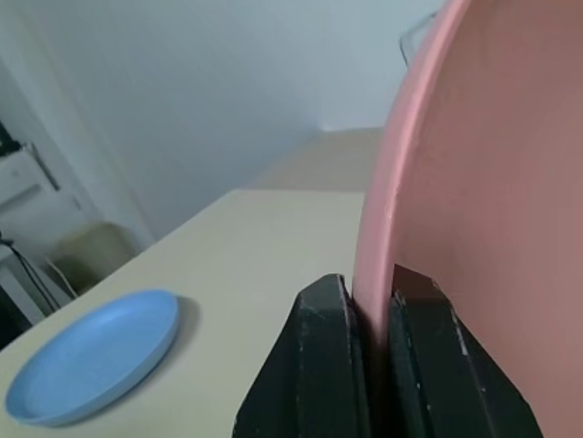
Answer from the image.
Question: i need the depth for the point at x=512, y=258
[cm] Digits only.
Answer: 12.6

Question: What's the distance between the point at x=512, y=258 and the point at x=475, y=122? [cm] Digits only.
Answer: 3.3

Question: What is the depth value of the point at x=475, y=122? [cm] Digits only.
Answer: 11.6

Question: Guess how far the point at x=487, y=376 is from the lens. [cm] Digits only.
Answer: 6.5

Question: distance camera the point at x=504, y=105
[cm] Digits only.
Answer: 12.1

Question: How much distance separates the camera from the point at x=532, y=152? [cm] Digits only.
Answer: 13.0

Question: What's the distance to the point at x=579, y=265 from the camera position? [cm] Digits only.
Answer: 14.2

